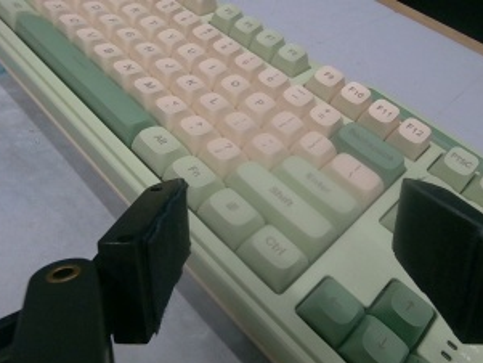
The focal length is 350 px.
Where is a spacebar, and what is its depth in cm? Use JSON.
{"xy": [116, 108], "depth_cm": 16.3}
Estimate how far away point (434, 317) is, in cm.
12.9
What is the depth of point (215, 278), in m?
0.130
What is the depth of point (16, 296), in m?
0.129
